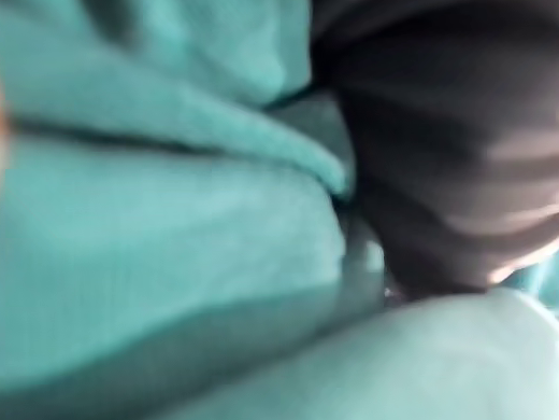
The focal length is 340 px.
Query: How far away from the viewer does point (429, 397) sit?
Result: Maybe 6.1 cm.
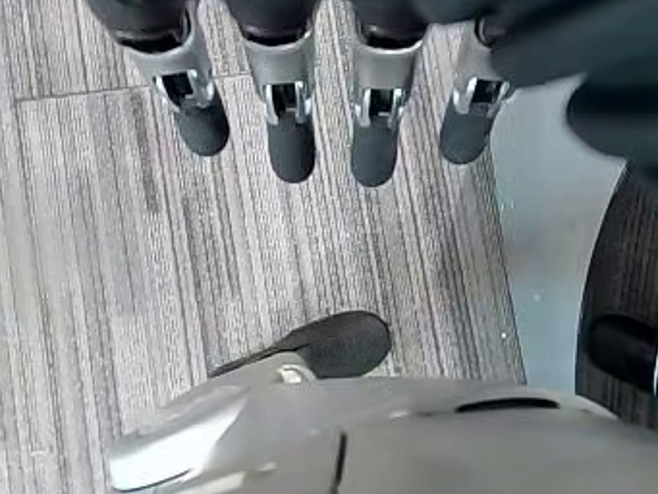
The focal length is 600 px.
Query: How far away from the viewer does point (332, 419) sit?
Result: Maybe 20.5 cm.
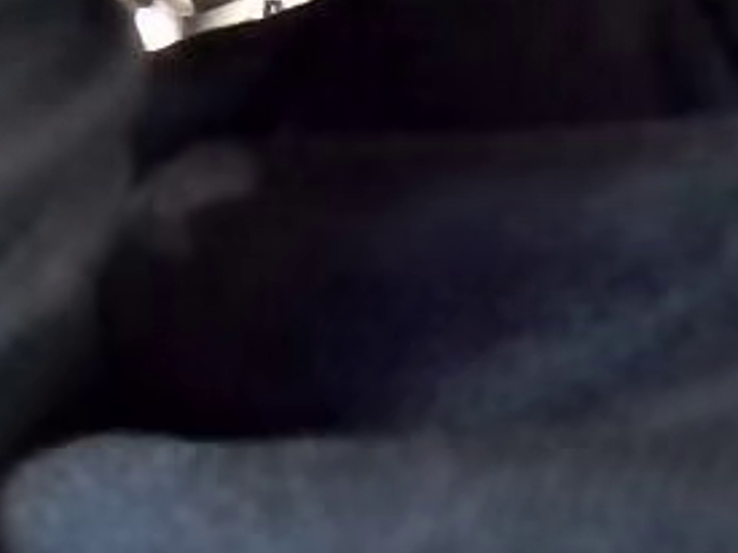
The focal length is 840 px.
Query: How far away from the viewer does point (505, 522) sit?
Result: Maybe 6.7 cm.
